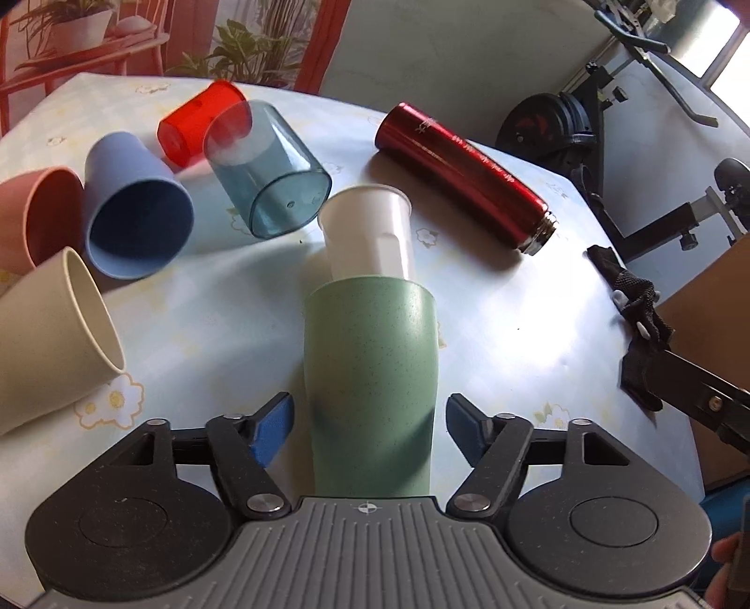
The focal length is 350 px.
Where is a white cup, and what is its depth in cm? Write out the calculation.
Position in the image: (365, 225)
Endpoints: (324, 235), (410, 230)
Span in the image = √((410 − 324)² + (235 − 230)²) = 86 px
Real span ≈ 5.4 cm
Depth = focal length × real span / span in the image = 350 × 5.4 / 86 = 22.0 cm
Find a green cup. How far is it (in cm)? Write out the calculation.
Position in the image: (371, 330)
Endpoints: (306, 386), (436, 386)
Span in the image = 436 − 306 = 130 px
Real span ≈ 5.3 cm
Depth = focal length × real span / span in the image = 350 × 5.3 / 130 = 14.3 cm
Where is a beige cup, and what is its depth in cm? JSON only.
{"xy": [71, 341], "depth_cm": 10.6}
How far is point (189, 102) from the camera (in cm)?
22.2
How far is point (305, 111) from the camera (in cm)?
35.5
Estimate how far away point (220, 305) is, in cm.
20.3
